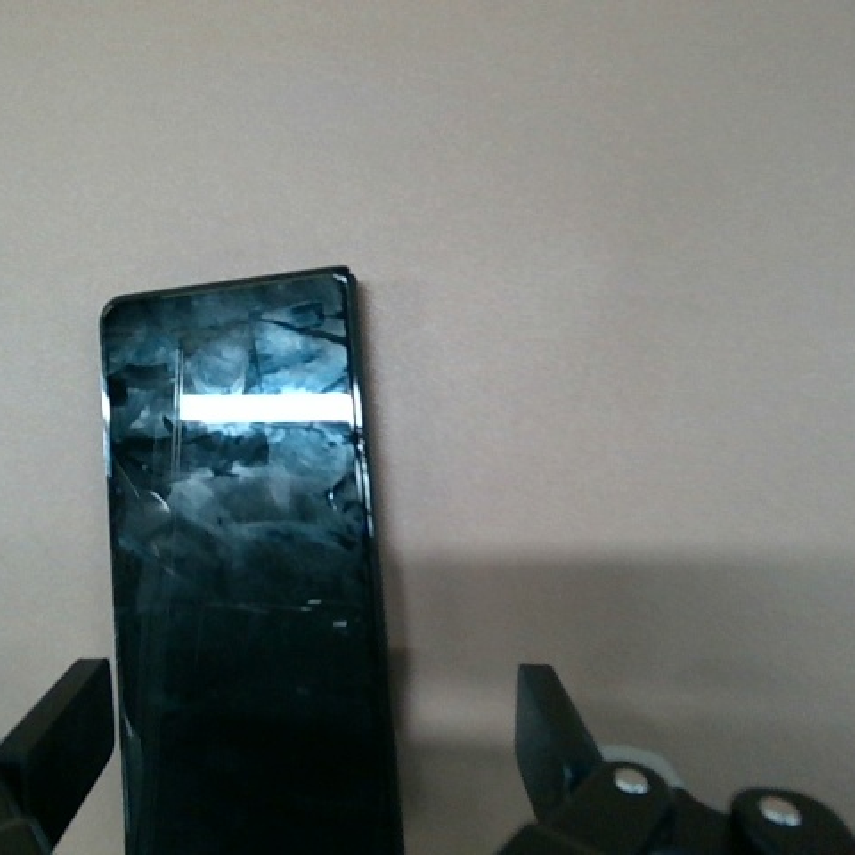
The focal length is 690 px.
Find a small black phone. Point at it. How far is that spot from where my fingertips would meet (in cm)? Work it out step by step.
Where the fingertips would meet: at (320, 681), depth ≈ 16.4 cm
Small black phone: at (252, 672), depth ≈ 18.1 cm
Ahead = object depth − fingertip depth = 18.1 − 16.4 = 1.7 cm
Right of the fingertips ≈ -1.9 cm
Down from the fingertips ≈ 0.4 cm
Straight-line distance = √(ahead² + right² + down²) = √(1.7² + (-1.9)² + 0.4²) = 2.6 cm
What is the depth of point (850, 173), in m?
0.181
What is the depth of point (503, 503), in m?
0.187
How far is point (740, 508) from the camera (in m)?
0.179
